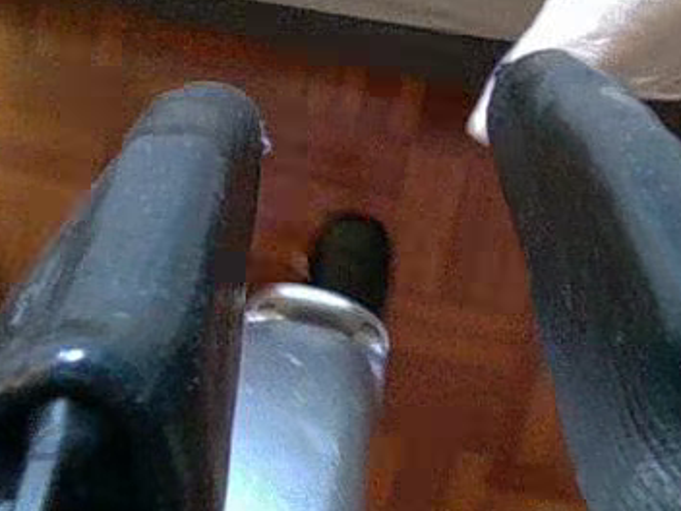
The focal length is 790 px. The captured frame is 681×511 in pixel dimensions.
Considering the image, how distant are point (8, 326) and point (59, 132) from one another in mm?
654

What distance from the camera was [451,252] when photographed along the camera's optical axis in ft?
2.245

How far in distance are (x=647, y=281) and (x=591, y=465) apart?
2.2 cm

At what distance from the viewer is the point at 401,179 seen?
2.207ft

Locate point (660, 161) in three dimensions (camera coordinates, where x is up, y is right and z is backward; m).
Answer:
(0.008, 0.029, -0.068)

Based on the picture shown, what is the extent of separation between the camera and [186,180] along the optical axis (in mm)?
69

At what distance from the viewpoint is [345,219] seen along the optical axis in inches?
26.61

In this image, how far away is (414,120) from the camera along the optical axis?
66.3 centimetres

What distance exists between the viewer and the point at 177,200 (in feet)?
0.218

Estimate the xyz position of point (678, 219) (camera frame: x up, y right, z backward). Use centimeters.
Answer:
(0.3, 2.8, -6.3)

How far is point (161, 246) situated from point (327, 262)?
0.605m

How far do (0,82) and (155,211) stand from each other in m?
0.680

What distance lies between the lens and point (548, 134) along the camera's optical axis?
7.9cm

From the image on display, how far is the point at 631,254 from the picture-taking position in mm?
63

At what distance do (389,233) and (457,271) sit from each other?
7.0 centimetres

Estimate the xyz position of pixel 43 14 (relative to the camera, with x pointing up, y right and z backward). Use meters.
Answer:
(0.209, -0.258, -0.656)

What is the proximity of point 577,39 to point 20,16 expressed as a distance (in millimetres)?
582

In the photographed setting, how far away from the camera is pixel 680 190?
0.065m
